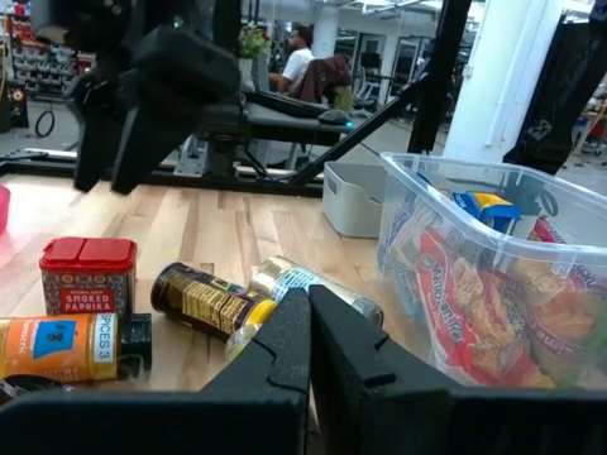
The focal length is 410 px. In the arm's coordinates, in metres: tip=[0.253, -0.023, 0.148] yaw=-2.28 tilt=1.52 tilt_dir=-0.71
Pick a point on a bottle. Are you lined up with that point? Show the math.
Bottle: pixel (65, 348)
Where the gripper would land, going straight down: below the image
Error right in the image ≈ -0.132 m
Error up in the image ≈ 0.125 m
Image right, in the arm's axes = (cos(yaw), sin(yaw)) = (cos(-2.28), sin(-2.28)) = (-0.651, -0.759)
Image up, in the arm's axes = (-sin(yaw), cos(yaw)) = (0.759, -0.651)
Move = error right × image right + error up × image up = -0.132 × (-0.651, -0.759) + 0.125 × (0.759, -0.651) = (0.181, 0.019) m
Target = tip + move = (0.253, -0.023) + (0.181, 0.019) = (0.434, -0.004) m
Length of the move = √(0.181² + 0.019²) = 0.182 m
Lined up (within 0.02 m)? 0.182 ≥ 0.02, so no
